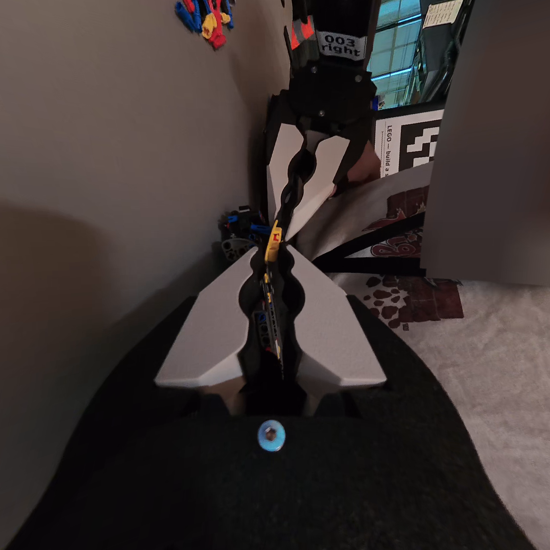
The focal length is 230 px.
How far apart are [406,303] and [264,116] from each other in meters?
0.27

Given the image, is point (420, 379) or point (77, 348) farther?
point (77, 348)

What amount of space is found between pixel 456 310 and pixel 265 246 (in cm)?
14.8

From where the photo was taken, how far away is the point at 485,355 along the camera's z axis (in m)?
0.15

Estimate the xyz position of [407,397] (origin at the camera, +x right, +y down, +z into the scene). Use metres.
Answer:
(0.035, 0.032, 0.061)

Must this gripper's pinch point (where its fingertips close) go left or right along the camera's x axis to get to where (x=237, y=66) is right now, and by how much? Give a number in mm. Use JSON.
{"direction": "left", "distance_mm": 36}

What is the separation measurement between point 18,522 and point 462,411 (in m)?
0.21

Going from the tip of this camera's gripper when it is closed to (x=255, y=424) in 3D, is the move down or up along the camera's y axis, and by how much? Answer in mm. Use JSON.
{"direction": "down", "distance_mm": 48}

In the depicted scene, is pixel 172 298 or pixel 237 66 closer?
pixel 172 298

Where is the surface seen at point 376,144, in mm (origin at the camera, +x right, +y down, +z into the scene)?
(301, -389, 686)

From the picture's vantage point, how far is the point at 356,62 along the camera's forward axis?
0.652ft

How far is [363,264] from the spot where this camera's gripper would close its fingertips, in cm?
10.2

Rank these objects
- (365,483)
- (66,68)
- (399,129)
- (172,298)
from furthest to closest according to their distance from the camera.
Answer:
(399,129) > (172,298) > (66,68) > (365,483)

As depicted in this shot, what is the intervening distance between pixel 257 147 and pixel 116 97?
17.5cm

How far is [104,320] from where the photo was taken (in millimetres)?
101

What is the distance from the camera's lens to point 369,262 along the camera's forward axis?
20.9 cm

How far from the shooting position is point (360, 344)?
75mm

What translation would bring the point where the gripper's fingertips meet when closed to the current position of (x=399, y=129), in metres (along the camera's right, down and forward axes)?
(0.357, -0.403, 0.510)

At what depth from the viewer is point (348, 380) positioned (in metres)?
0.06

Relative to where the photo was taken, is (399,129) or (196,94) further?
(399,129)

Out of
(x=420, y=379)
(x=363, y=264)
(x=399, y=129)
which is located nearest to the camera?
(x=420, y=379)

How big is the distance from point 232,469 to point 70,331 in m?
0.08

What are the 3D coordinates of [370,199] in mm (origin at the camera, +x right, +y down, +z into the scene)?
(114, -90, 274)

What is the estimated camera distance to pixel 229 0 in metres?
0.20

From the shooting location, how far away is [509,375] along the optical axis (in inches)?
5.60

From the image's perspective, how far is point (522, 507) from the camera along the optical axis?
124mm

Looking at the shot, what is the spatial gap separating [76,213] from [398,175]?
1.020 feet
